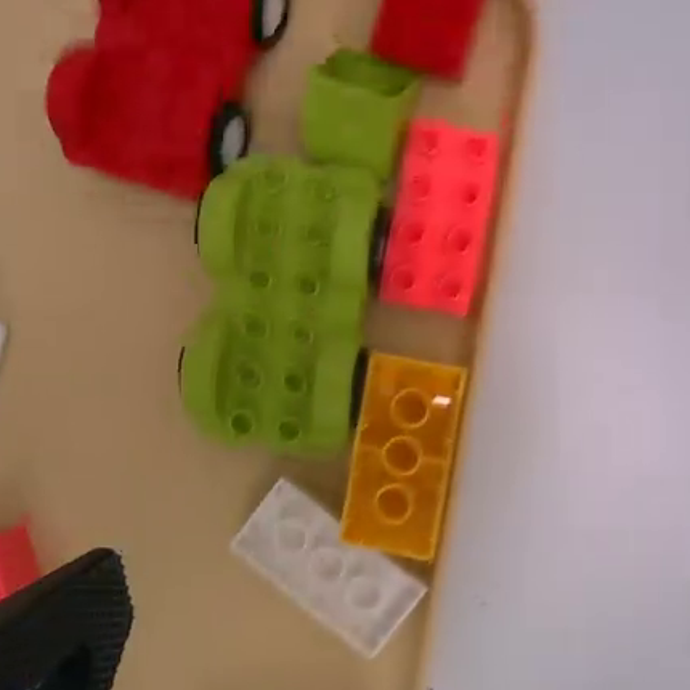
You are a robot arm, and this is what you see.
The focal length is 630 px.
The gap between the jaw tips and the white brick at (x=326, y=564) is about 5.2 inches.
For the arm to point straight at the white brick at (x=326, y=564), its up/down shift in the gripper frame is 3.5 inches down.
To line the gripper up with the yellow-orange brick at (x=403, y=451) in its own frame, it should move 0.2 inches left and 1.8 inches down.
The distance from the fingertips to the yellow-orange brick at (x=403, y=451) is 4.3 inches.
